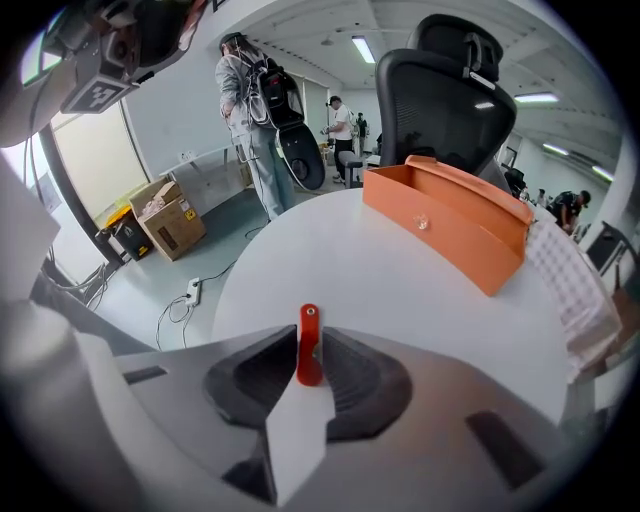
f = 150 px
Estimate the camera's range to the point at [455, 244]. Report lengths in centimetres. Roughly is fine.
14
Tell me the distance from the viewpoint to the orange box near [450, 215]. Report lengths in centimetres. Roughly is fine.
13
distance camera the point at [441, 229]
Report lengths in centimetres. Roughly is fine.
15
